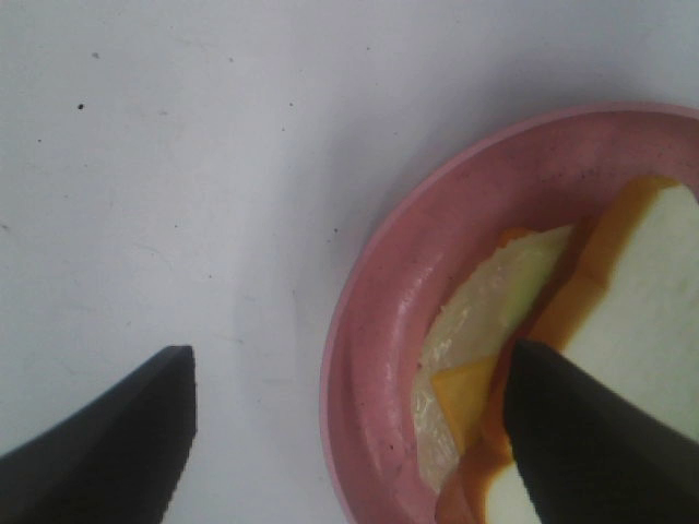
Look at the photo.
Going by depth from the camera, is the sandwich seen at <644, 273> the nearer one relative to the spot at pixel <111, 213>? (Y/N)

Y

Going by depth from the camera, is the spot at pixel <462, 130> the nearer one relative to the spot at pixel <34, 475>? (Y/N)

N

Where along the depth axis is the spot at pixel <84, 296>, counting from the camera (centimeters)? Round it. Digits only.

22

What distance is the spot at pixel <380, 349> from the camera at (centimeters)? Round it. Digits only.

22

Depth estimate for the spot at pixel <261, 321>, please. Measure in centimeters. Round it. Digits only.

22

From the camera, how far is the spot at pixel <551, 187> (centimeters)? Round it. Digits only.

21

